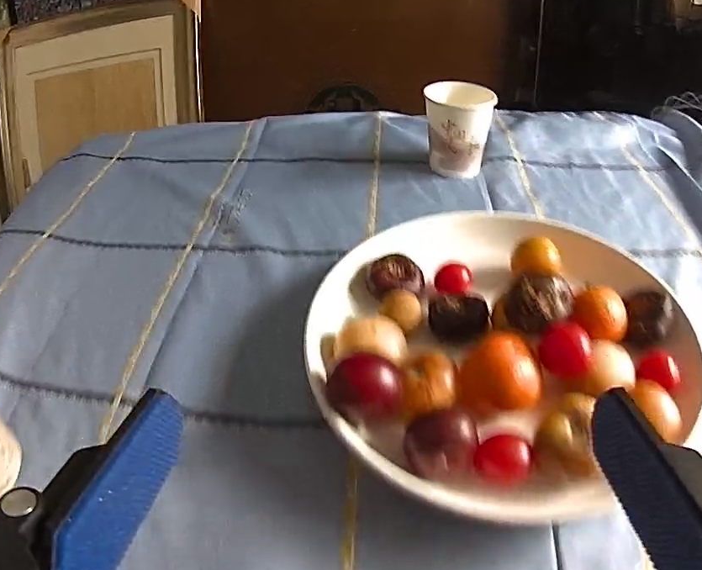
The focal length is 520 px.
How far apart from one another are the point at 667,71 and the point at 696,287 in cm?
104.9

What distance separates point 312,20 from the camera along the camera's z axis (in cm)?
115.8

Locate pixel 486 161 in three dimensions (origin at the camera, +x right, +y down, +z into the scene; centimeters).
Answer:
(14.4, -13.1, 52.9)

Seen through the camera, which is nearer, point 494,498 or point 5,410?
point 494,498

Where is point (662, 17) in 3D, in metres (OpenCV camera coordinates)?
(0.781, -0.669, 1.001)

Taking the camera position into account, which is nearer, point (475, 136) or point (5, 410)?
point (5, 410)

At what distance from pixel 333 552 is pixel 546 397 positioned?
150 mm

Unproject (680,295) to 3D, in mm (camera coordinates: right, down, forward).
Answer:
(271, 12, 365)

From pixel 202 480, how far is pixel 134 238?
0.258 metres

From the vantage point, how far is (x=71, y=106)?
1.192m

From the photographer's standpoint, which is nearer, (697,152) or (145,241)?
(145,241)

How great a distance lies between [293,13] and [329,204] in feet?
2.965

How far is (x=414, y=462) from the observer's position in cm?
24.1

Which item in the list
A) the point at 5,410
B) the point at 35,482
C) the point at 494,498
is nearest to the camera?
the point at 494,498

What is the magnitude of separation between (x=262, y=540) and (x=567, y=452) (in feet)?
0.526

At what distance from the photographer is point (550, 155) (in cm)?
54.3

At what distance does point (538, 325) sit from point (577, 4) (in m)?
1.095

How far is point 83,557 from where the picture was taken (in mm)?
69

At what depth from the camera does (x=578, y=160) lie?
54.2 centimetres

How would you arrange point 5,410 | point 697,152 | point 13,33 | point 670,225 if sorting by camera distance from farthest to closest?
point 13,33, point 697,152, point 670,225, point 5,410

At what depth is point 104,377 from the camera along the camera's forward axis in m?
0.323

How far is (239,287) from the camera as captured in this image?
0.390 m

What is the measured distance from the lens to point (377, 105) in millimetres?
1271
